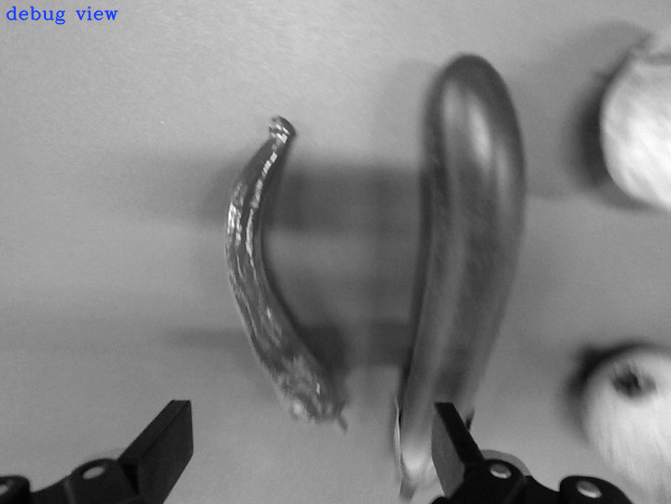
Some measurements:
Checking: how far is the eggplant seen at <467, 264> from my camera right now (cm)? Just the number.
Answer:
17.9
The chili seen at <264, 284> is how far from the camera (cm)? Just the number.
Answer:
19.8
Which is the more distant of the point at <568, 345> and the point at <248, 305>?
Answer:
point at <568, 345>
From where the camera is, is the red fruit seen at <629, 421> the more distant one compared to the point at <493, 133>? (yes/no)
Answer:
Yes.
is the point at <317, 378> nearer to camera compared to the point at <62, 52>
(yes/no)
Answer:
No.
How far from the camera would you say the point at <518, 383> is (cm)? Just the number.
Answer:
24.5
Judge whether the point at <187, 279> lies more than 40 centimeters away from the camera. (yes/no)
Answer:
No.
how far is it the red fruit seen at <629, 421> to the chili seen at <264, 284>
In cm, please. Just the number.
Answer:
20.3
